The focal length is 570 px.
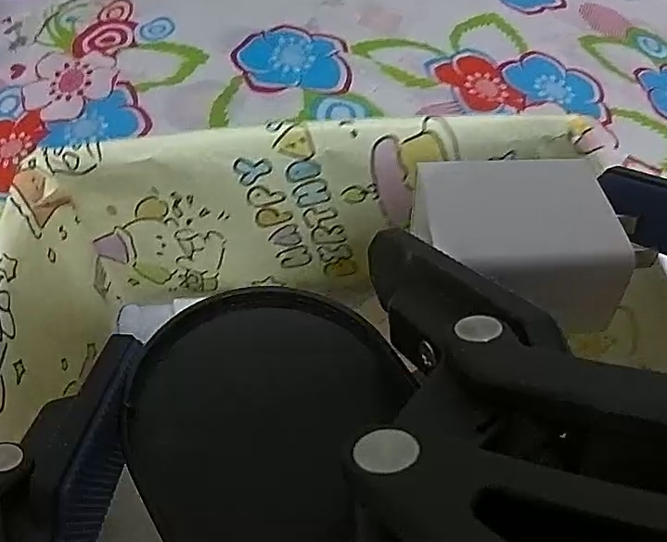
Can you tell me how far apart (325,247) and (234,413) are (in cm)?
11.4

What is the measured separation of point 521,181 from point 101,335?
15.9 centimetres

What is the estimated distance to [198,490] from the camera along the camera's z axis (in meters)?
0.10

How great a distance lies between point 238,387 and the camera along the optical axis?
0.11 meters

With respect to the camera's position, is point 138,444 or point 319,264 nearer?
point 138,444

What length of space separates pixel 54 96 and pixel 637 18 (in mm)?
468

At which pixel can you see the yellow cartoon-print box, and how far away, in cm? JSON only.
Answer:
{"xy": [188, 201], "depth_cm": 18.4}

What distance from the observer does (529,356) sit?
75mm

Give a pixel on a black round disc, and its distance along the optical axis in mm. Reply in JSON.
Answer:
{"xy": [272, 471], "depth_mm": 98}

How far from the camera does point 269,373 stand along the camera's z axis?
0.355 ft

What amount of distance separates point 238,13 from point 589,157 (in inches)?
11.52

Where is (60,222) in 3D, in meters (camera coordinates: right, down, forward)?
(-0.089, -0.014, 0.172)

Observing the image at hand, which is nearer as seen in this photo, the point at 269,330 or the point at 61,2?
the point at 269,330

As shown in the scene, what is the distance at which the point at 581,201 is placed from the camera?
0.397ft

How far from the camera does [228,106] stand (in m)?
0.32

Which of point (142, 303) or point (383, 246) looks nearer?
point (383, 246)

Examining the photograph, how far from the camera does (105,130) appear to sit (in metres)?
0.31

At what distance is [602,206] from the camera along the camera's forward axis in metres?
0.12

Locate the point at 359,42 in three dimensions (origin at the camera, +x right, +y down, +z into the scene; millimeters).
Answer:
(19, -152, 360)
